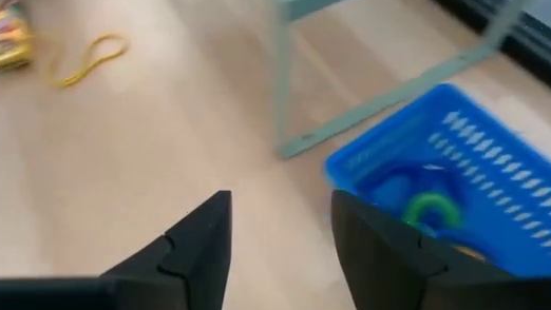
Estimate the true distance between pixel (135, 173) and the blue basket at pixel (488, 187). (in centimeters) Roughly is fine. 27cm.
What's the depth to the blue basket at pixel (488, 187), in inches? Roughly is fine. 10in.
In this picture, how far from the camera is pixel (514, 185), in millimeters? 237mm.
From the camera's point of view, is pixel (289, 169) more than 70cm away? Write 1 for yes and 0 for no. 0
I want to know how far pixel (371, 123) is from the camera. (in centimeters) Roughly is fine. 30cm.
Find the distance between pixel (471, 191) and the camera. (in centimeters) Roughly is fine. 26cm.
